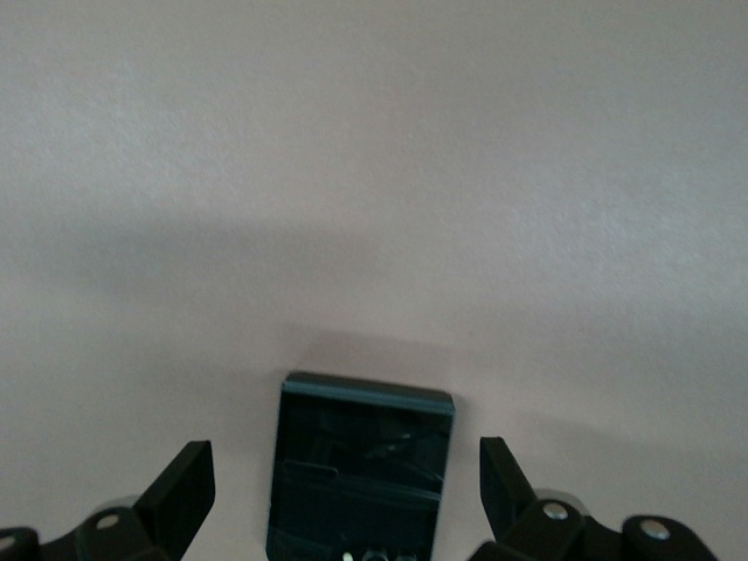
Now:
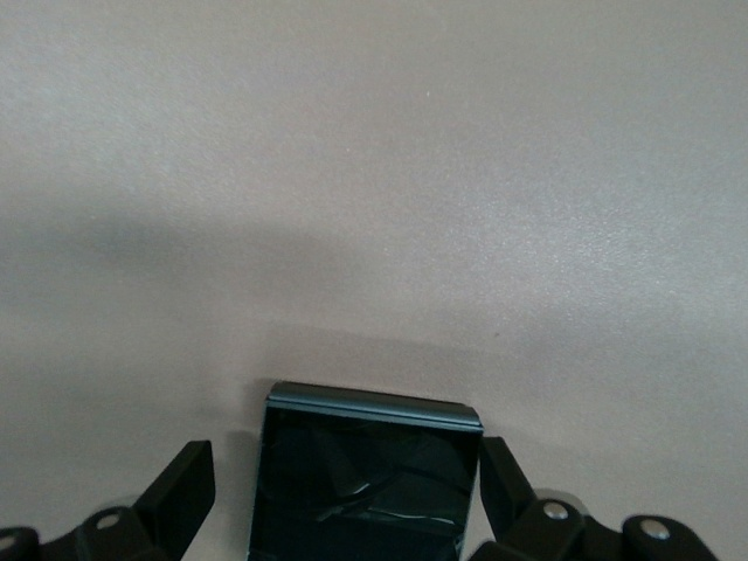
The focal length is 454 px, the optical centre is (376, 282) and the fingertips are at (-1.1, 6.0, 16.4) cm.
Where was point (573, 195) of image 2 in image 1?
[568, 189]
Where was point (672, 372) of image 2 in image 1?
[661, 358]
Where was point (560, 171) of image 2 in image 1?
[556, 164]
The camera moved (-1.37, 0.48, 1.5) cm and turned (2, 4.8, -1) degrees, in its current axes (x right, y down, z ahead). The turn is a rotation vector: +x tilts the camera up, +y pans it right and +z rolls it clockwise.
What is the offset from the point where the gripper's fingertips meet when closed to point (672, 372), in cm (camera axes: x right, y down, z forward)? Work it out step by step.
Match in image 1: (661, 358)
Lens distortion: small
Without the rotation = (661, 358) rotated by (-2, -4.8, 1) degrees = (611, 375)
Disparity in x = 611 - 672 = -61 px
Pixels from centre = 611 - 376 = 235 px
Depth = (focal length * move right - pixels from centre * move ahead) / disparity = (454 * (-1.37) - 235 * 1.5) / (-61) = (-621.98 - 352.5) / (-61) = -974.48 / (-61) = 16.0 cm
Right of the camera ≈ 10.6 cm
Down from the camera ≈ 3.2 cm
Offset = (right, down, depth) - fingertips = (10.6, 3.2, 16.0) - (-1.1, 6.0, 16.4) = (11.7, -2.8, -0.4) cm
Would the fingertips close on that exact spot? no
